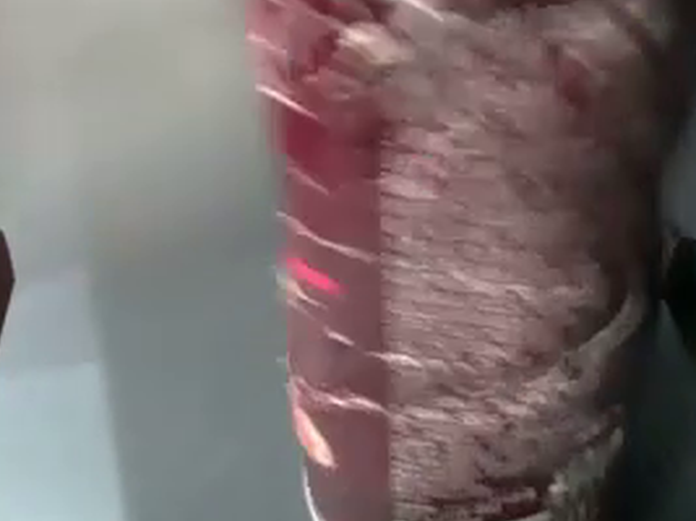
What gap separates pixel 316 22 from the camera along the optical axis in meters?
0.075

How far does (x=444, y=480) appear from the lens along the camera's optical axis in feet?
0.384

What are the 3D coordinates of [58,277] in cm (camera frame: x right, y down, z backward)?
(-8.0, 0.5, -23.1)

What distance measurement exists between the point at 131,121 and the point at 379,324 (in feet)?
0.636

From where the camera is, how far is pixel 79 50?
0.295 meters

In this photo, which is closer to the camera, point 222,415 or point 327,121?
point 327,121

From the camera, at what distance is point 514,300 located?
93mm

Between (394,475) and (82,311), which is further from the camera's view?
(82,311)

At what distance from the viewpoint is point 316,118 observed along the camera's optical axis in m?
0.082

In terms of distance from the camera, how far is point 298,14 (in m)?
0.076

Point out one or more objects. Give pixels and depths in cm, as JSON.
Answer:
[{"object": "can", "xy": [470, 290], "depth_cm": 9.2}]

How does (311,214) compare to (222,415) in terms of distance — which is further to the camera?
(222,415)

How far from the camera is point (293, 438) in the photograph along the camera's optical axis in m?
0.199

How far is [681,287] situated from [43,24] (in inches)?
10.25

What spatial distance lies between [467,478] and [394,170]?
52 mm

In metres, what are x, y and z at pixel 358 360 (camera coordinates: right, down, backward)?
(0.001, 0.012, -0.103)

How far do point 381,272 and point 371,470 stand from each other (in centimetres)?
3.9

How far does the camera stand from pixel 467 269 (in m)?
0.090
